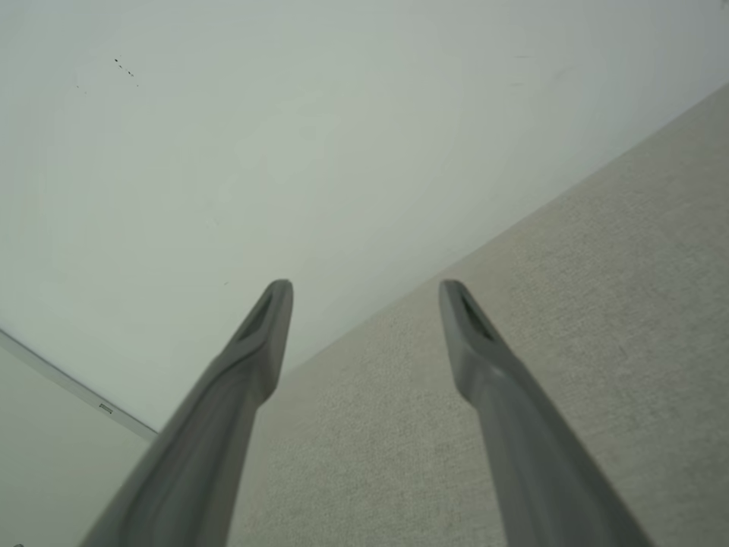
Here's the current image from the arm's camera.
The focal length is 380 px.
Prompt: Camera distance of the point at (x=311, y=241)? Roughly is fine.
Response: Depth: 65 cm.

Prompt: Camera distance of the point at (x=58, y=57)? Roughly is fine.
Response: Depth: 55 cm.

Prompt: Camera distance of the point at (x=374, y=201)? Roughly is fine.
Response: Depth: 60 cm.

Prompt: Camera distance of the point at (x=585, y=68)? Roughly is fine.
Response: Depth: 47 cm.

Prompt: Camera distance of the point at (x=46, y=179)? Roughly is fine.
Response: Depth: 66 cm.

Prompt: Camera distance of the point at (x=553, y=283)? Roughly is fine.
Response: Depth: 30 cm.

